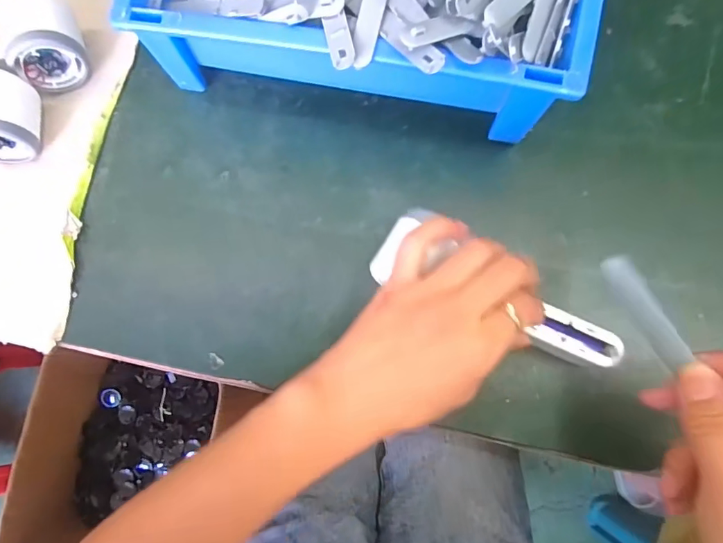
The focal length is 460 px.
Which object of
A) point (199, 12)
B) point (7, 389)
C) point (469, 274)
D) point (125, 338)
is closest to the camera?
point (469, 274)

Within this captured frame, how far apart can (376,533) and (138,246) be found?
0.361 m

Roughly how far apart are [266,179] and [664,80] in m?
0.318

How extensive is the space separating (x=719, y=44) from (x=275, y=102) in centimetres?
34.5

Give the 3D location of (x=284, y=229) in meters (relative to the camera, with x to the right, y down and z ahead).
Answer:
(-0.063, -0.033, 0.368)

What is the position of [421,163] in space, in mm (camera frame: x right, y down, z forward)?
(45, -84, 379)

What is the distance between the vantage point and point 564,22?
0.305 metres

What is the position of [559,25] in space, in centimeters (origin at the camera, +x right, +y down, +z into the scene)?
(11.8, -14.9, 30.6)

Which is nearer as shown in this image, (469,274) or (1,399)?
(469,274)

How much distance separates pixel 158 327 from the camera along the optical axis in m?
0.360

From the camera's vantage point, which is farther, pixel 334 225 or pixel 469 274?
pixel 334 225

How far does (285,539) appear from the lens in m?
0.418

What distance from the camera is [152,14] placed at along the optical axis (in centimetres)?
30.9

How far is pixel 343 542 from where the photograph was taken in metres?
0.420

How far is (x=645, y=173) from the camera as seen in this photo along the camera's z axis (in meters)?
0.378

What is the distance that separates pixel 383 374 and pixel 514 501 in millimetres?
269

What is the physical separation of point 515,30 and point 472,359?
0.207 metres

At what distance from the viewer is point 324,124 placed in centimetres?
38.9

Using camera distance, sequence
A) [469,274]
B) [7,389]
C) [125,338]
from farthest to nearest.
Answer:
[7,389]
[125,338]
[469,274]

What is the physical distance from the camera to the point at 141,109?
0.390 m

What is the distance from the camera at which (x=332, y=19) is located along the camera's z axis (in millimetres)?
304

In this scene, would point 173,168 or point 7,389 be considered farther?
point 7,389

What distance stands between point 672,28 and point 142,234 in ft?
1.478
